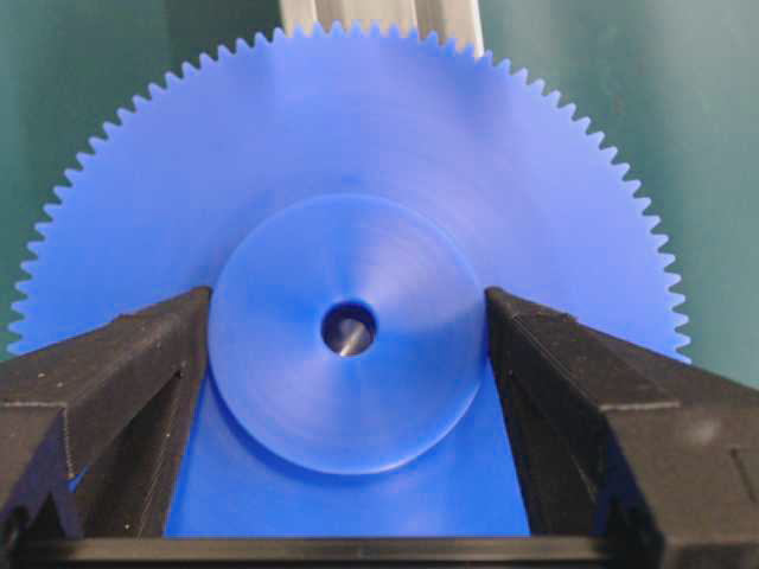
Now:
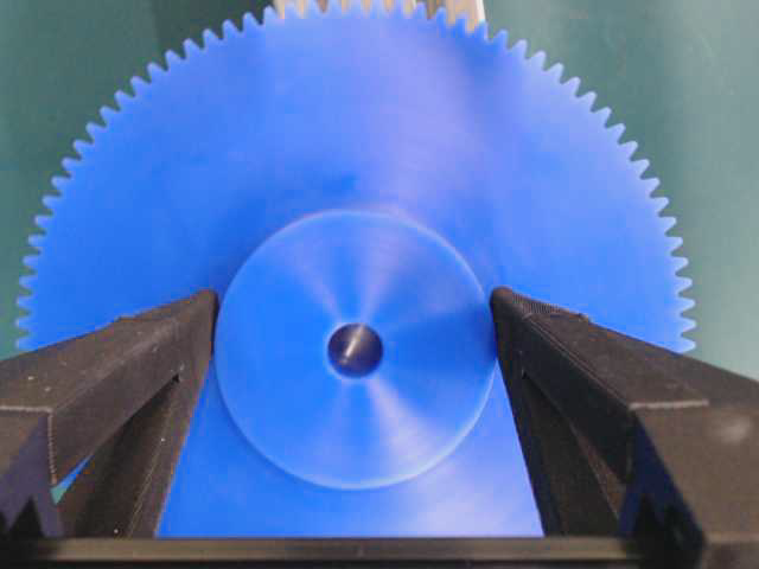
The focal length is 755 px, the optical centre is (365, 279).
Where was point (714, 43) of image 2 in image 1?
[701, 37]
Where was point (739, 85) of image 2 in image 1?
[726, 79]
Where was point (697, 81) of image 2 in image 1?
[685, 74]
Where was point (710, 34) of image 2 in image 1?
[697, 29]
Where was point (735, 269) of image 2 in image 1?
[725, 262]
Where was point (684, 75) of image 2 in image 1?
[672, 68]
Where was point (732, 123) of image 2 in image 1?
[719, 116]
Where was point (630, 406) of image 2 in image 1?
on the gripper
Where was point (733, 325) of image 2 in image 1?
[724, 319]
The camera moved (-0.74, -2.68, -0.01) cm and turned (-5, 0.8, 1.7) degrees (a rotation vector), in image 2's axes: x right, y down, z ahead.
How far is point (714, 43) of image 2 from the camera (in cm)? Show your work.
Same point in image 1: (701, 37)
Lens distortion: small
Corrected for the turn = (701, 37) rotated by (5, -0.8, -1.7) degrees = (691, -46)
Parallax in y = -46 - 43 = -89 px
Pixels from centre = -46 - 279 = -325 px
Depth = (focal length · move down - pixels from centre · move ahead) / parallax = (755 · (-2.68) - (-325) · (-0.01)) / (-89) = (-2023.4 - 3.25) / (-89) = -2026.65 / (-89) = 22.8 cm
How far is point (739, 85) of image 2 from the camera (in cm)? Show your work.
Same point in image 1: (726, 79)
Lens distortion: small
Corrected for the turn = (726, 79) rotated by (5, -0.8, -1.7) degrees = (716, -3)
Parallax in y = -3 - 85 = -88 px
Pixels from centre = -3 - 279 = -282 px
Depth = (focal length · move down - pixels from centre · move ahead) / parallax = (755 · (-2.68) - (-282) · (-0.01)) / (-88) = (-2023.4 - 2.82) / (-88) = -2026.22 / (-88) = 23.0 cm
